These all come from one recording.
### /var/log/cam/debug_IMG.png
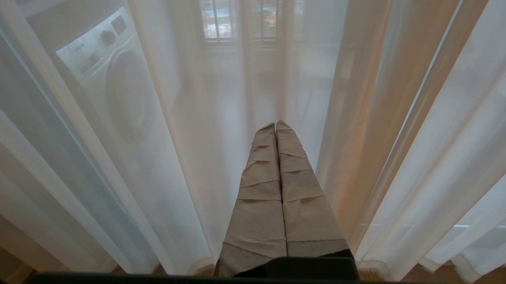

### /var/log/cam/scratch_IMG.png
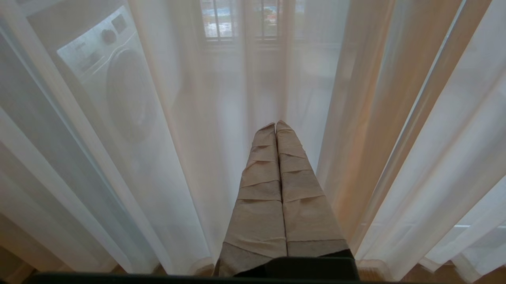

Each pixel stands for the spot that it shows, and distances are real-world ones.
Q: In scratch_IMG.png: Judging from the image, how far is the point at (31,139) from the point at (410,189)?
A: 971 mm
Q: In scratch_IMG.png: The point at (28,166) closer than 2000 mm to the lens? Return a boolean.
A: true
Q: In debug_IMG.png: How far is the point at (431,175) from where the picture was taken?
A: 631 mm
